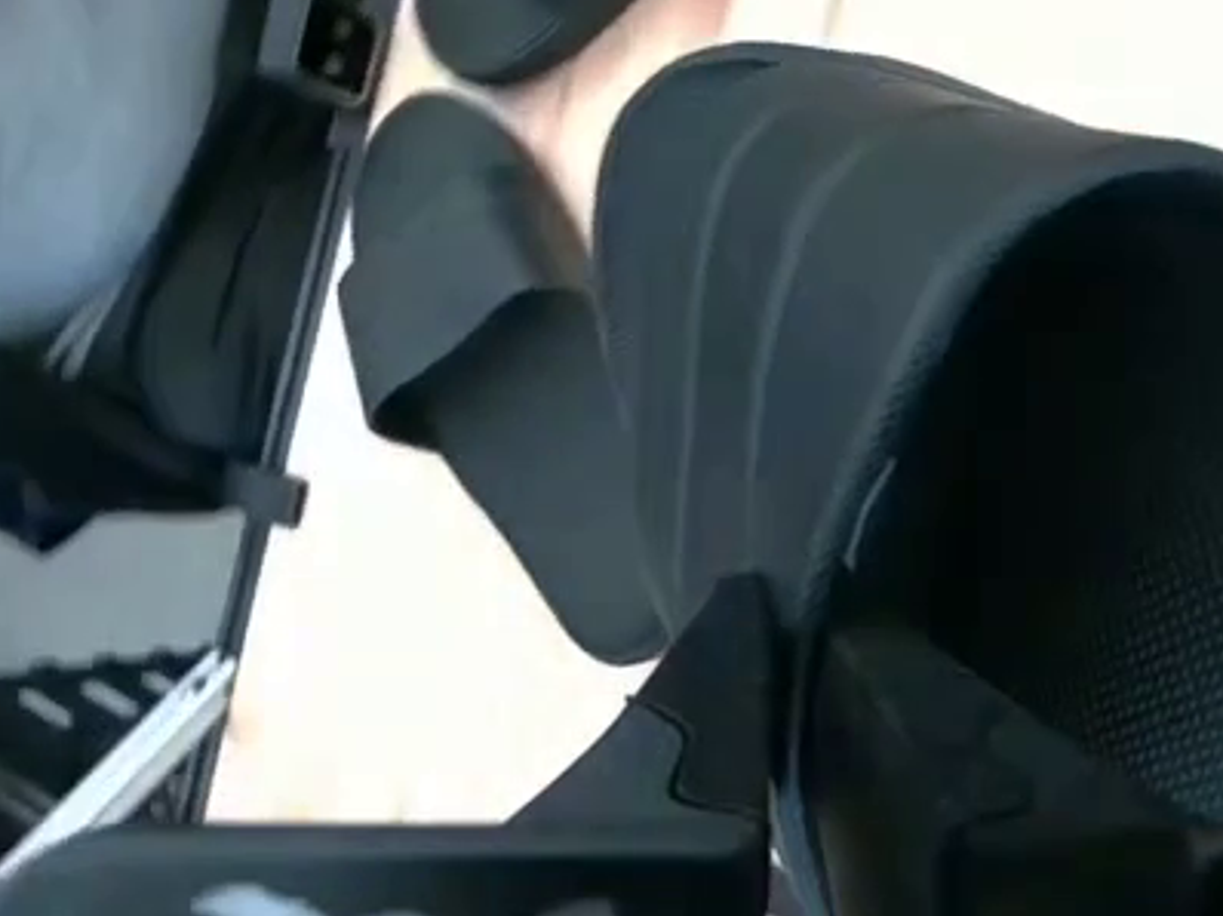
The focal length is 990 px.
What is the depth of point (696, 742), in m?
0.067
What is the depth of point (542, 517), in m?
0.408
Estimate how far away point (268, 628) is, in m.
0.508
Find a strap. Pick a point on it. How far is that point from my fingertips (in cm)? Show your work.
Where the fingertips would meet: pixel (782, 617), depth ~ 10.9 cm
Strap: pixel (468, 305), depth ~ 39.0 cm
Forward = object depth - fingertip depth = 39.0 - 10.9 = 28.1 cm
Right of the fingertips ~ -9.6 cm
Down from the fingertips ~ -7.4 cm
Distance = sqrt(forward**2 + right**2 + down**2) = sqrt(28.1**2 + (-9.6)**2 + (-7.4)**2) = 30.6 cm
